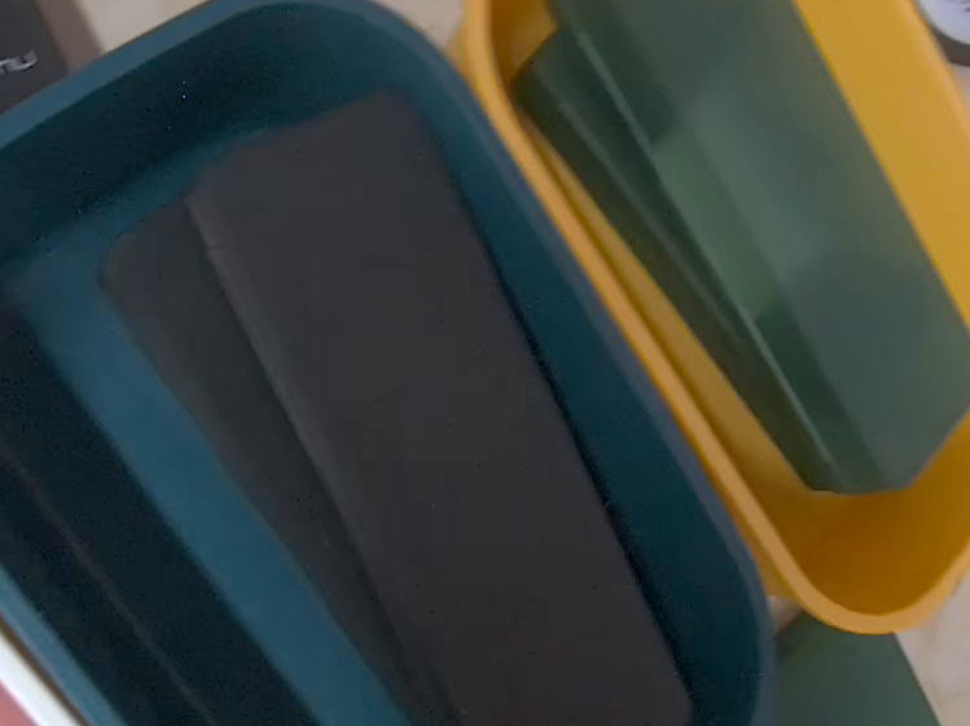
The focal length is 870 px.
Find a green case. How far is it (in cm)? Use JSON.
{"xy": [676, 8], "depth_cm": 28.2}
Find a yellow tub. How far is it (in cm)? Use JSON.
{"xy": [865, 558], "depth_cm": 31.7}
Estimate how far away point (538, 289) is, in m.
0.258
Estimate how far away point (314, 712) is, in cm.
27.7
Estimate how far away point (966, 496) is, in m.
0.320
